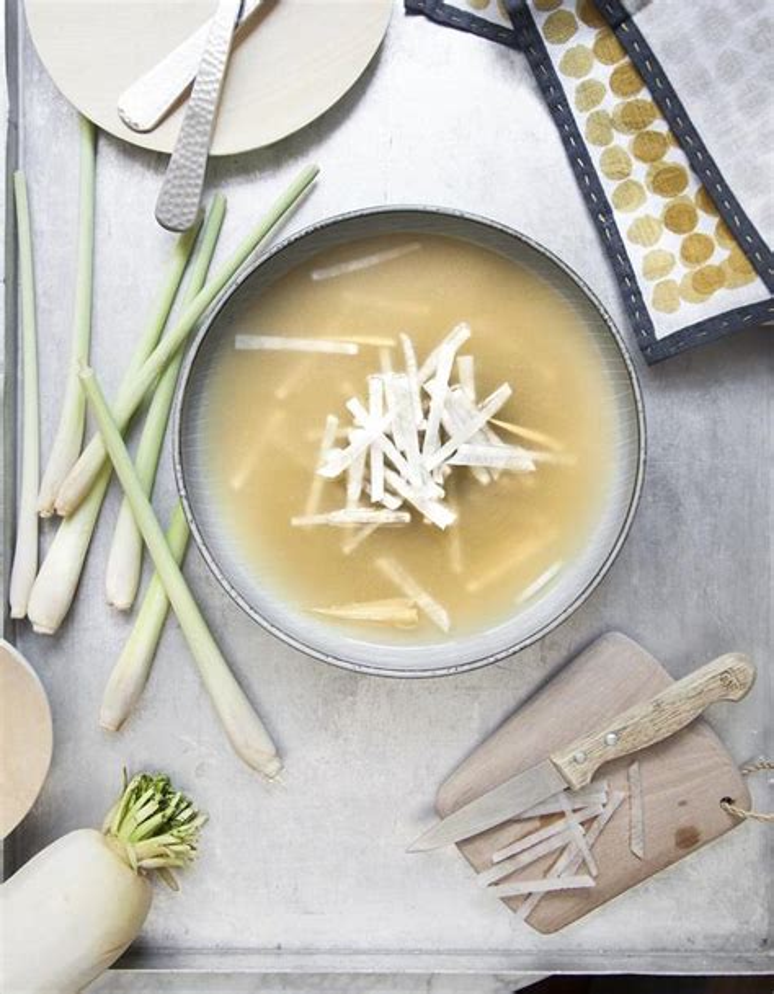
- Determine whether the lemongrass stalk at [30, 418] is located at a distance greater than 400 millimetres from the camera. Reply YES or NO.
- YES
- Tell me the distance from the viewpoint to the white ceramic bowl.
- 883 millimetres
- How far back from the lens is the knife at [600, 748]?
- 893 millimetres
